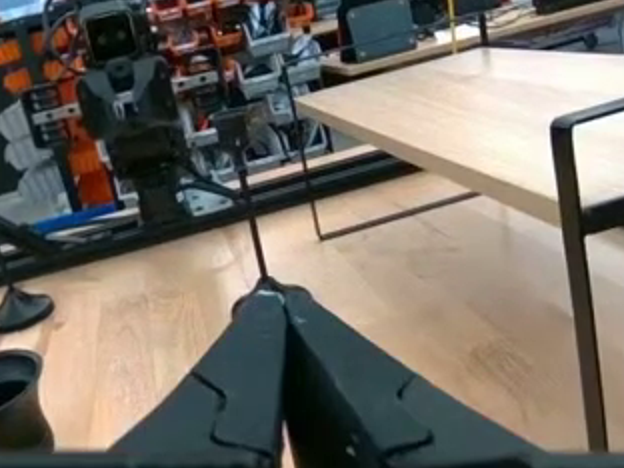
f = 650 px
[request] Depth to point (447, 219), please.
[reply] Around 66.5 cm.
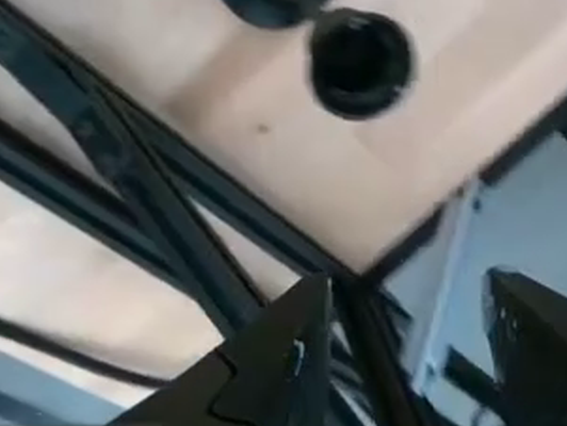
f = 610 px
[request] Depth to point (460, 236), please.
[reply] Around 40.1 cm.
